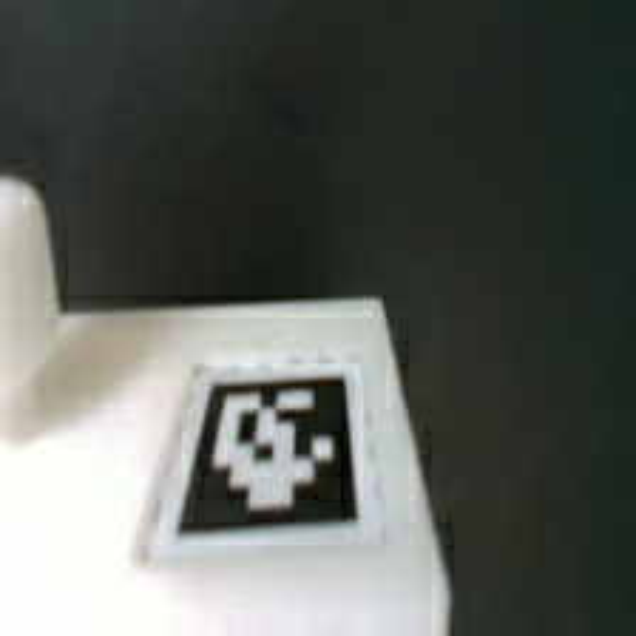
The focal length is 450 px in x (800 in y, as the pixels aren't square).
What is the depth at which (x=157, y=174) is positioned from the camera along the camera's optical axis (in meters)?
0.125

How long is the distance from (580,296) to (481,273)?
31mm

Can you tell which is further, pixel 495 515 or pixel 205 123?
pixel 495 515

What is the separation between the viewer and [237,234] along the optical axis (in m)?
0.129

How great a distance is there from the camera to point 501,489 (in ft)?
0.500

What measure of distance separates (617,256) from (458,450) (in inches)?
2.24

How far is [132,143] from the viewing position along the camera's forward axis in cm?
12.3

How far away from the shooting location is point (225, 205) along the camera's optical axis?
12.7 centimetres

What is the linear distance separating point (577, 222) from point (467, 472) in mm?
55

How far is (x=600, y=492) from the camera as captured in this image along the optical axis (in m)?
0.153

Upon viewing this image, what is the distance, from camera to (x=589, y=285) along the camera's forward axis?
0.135 m

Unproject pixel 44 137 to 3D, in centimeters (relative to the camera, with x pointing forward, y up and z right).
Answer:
(12.2, 2.7, -7.6)

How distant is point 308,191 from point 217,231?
0.027m

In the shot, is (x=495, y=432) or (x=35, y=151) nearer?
(x=35, y=151)

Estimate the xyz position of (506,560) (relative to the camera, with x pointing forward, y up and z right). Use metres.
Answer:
(0.160, -0.049, 0.065)

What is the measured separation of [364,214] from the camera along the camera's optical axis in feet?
0.423

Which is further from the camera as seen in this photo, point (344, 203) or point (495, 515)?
point (495, 515)

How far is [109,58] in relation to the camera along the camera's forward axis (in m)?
0.118

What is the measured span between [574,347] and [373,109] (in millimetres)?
77

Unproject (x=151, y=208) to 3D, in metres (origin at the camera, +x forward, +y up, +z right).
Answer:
(0.127, 0.017, -0.048)
